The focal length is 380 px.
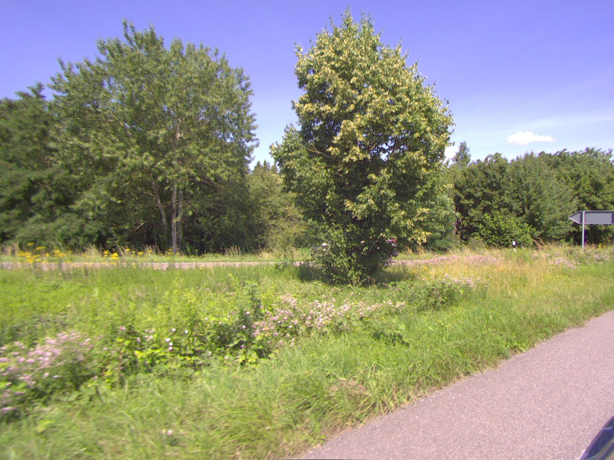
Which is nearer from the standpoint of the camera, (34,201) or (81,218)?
(34,201)

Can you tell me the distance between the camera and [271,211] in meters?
37.9

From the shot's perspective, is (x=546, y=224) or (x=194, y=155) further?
(x=546, y=224)

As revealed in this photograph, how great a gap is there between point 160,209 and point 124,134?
242 inches

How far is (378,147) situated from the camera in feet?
35.6

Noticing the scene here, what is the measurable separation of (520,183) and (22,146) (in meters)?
41.1

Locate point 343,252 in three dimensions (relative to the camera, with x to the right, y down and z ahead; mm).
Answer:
(918, 541, 9428)

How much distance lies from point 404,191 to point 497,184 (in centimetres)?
2936

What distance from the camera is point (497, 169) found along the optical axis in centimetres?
3565

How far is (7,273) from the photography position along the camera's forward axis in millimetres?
11497

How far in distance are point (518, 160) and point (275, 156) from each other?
3422cm

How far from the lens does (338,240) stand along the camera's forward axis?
9227 millimetres

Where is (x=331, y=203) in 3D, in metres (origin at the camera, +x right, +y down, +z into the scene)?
(0.62, -0.62, 9.42)

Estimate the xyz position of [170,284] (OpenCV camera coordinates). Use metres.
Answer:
(-3.45, 1.34, 9.82)

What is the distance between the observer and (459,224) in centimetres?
3819

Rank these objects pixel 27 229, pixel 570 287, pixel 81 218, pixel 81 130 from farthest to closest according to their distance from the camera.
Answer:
1. pixel 81 218
2. pixel 27 229
3. pixel 81 130
4. pixel 570 287

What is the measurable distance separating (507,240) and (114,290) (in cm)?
3122

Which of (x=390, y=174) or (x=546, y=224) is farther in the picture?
(x=546, y=224)

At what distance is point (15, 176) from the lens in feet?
91.0

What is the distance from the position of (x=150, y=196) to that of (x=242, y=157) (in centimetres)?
888

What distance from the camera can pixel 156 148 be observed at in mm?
27252

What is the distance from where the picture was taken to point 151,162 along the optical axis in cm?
2636

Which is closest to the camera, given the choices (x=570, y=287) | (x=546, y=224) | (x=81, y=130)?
(x=570, y=287)
